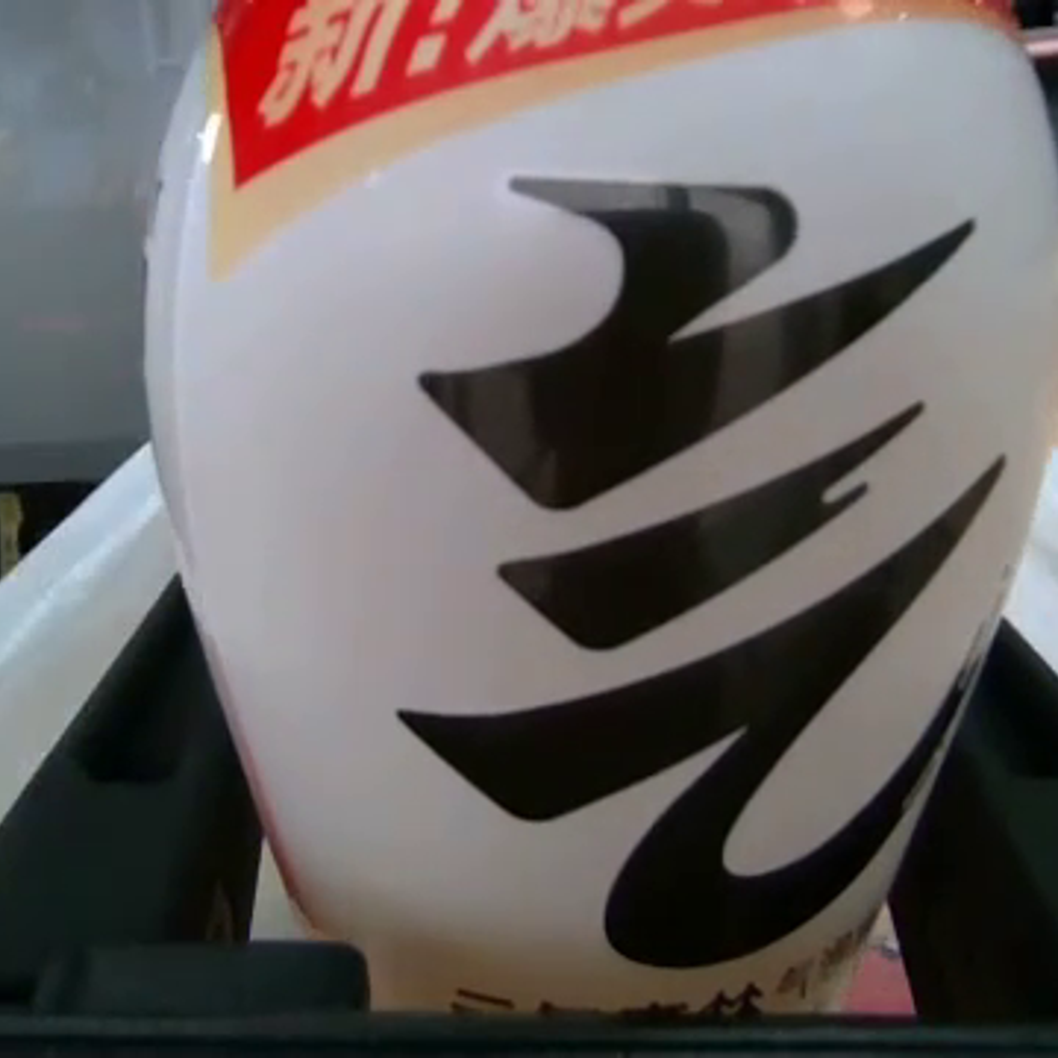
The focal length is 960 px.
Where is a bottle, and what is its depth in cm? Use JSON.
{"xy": [615, 274], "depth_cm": 5.4}
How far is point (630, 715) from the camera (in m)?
0.066
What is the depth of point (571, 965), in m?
0.077
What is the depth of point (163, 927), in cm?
6.8
